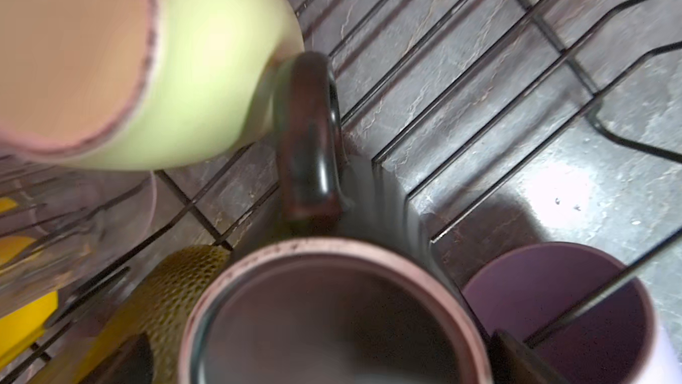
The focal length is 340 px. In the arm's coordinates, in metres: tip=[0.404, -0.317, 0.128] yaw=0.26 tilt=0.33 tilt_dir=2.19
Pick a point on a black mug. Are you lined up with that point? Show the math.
Black mug: pixel (336, 354)
Spot straight below the gripper: (319, 349)
Error right in the picture ≈ 0.004 m
Error up in the picture ≈ 0.005 m
Picture right, in the arm's axes = (cos(yaw), sin(yaw)) = (cos(0.26), sin(0.26)) = (0.966, 0.257)
Picture up, in the arm's axes = (-sin(yaw), cos(yaw)) = (-0.257, 0.966)
Move = error right × picture right + error up × picture up = 0.004 × (0.966, 0.257) + 0.005 × (-0.257, 0.966) = (0.003, 0.006) m
New position = tip + move = (0.404, -0.317) + (0.003, 0.006) = (0.407, -0.311) m
Length of the move = √(0.003² + 0.006²) = 0.007 m
Lined up (within 0.02 m)? 0.007 < 0.02, so yes
